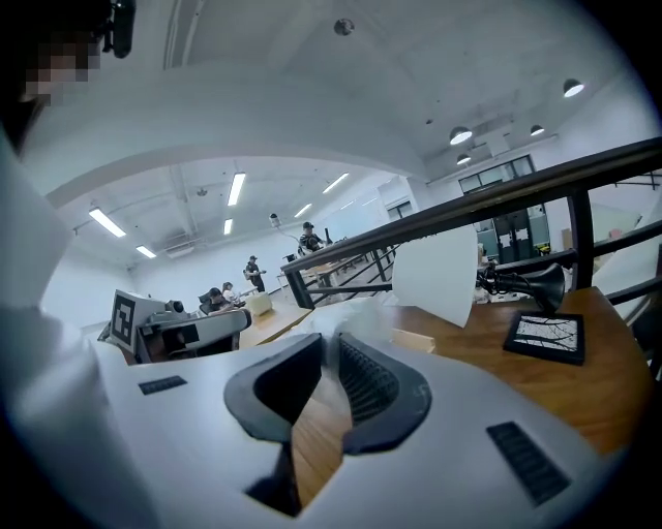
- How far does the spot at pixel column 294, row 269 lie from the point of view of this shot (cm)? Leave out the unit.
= 105.9
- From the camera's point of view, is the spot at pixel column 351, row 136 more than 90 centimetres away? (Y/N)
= Y.
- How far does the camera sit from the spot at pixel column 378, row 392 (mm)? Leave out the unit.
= 67
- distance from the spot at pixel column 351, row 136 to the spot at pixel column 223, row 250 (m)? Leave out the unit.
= 5.143
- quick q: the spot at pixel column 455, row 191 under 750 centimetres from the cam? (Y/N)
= Y.
